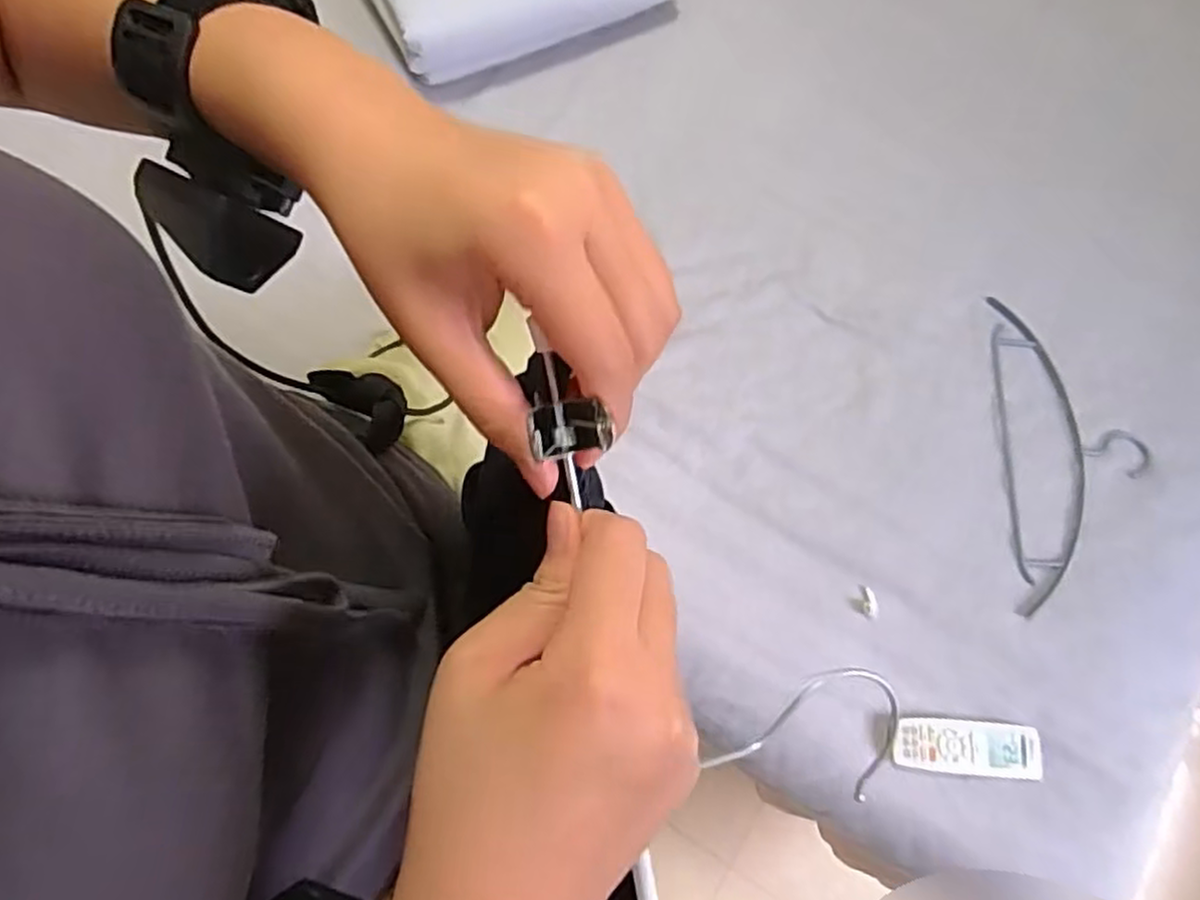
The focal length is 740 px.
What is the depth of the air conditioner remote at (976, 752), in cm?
77.3
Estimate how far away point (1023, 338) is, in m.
0.878
